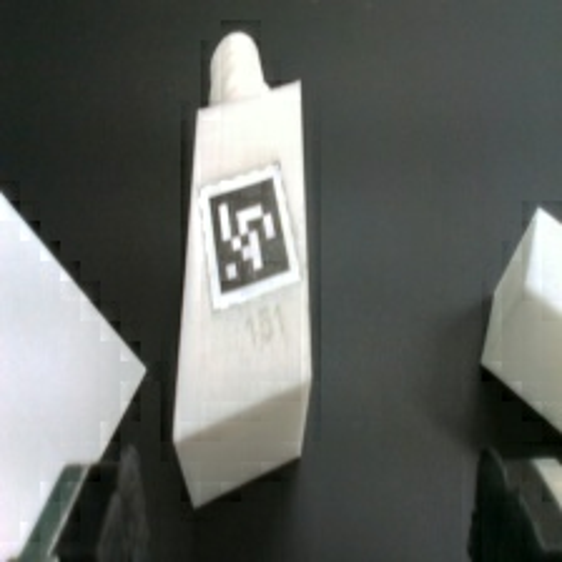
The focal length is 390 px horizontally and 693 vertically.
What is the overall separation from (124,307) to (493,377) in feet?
0.44

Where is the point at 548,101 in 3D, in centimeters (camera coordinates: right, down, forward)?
(12.7, -4.7, 19.1)

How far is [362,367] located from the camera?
5.62 inches

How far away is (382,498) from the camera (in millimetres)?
128

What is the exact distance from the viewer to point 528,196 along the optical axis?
0.17 metres

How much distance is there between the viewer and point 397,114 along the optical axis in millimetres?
184

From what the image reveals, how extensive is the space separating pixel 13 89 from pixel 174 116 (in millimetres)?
73

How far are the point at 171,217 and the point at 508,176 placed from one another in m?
0.14

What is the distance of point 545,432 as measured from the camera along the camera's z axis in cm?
13.8

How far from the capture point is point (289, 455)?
0.13m

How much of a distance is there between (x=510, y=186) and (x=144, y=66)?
168 mm

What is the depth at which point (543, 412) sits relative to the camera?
0.14m

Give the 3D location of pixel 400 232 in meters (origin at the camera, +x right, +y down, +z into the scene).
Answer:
(0.047, -0.010, 0.163)

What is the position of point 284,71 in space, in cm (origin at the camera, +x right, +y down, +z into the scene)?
(0.0, -5.5, 19.0)

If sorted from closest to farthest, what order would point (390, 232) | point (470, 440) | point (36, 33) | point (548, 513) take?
point (548, 513)
point (470, 440)
point (390, 232)
point (36, 33)

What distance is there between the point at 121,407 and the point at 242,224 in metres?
0.06

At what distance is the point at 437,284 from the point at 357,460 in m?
0.05

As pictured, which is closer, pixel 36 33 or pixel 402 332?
pixel 402 332

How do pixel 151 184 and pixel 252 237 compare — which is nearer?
pixel 252 237

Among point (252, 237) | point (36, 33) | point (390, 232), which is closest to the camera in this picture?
point (252, 237)

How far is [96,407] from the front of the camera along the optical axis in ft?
0.44

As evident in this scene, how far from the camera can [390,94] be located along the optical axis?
0.19m

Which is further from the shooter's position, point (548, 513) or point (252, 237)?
point (252, 237)
